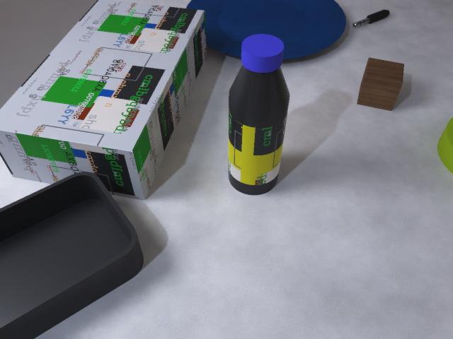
The estimated depth of the plug at pixel 373,18 from the camera is 58.3 centimeters.
The estimated depth of the box at pixel 107,97 from the camera is 37.6 centimeters.
distance from the plate at pixel 274,18 to the plug at pixel 373,18 is roughly 13.7 centimeters
The cube at pixel 381,84 lies at roughly 44.4 centimeters from the camera.
In this photo, of the plate at pixel 274,18 and point 228,295, the one closer to the camera is point 228,295.
Comparing point 52,65 with point 13,312, the object at greater depth is point 52,65.
The cube at pixel 381,84 and point 52,65 are 34.0 centimeters apart.
